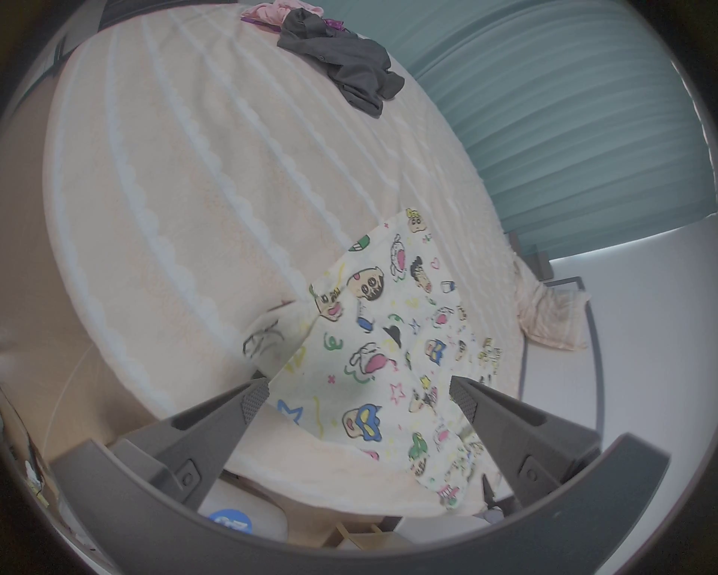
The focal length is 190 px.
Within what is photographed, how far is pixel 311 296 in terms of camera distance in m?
0.180

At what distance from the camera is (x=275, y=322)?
0.503 ft

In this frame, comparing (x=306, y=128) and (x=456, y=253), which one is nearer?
(x=306, y=128)

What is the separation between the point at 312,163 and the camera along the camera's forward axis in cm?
21.0

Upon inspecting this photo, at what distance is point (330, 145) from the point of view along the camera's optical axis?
0.235 metres

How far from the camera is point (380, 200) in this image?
0.893 ft

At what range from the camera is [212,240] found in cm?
13.3

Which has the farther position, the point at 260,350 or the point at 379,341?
the point at 379,341

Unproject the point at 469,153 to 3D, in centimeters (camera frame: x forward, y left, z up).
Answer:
(107.8, -78.5, 94.4)

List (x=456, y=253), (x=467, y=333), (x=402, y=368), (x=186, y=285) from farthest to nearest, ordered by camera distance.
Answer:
1. (x=456, y=253)
2. (x=467, y=333)
3. (x=402, y=368)
4. (x=186, y=285)

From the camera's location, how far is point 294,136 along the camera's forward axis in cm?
20.0

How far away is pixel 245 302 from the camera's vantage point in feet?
0.472

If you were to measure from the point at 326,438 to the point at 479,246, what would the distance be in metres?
0.637

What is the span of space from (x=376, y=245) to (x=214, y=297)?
0.186 m

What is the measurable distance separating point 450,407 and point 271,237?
0.385 meters

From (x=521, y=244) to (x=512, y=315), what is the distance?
1.014m

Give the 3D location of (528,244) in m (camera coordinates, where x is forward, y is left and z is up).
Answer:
(1.300, -1.452, 0.371)

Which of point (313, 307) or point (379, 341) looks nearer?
point (313, 307)

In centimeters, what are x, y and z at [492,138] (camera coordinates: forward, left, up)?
(92.2, -89.6, 99.2)

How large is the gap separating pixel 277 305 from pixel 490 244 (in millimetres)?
798

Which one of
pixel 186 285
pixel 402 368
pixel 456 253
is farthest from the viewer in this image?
pixel 456 253

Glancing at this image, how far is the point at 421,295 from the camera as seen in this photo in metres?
0.288

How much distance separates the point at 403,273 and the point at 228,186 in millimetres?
231
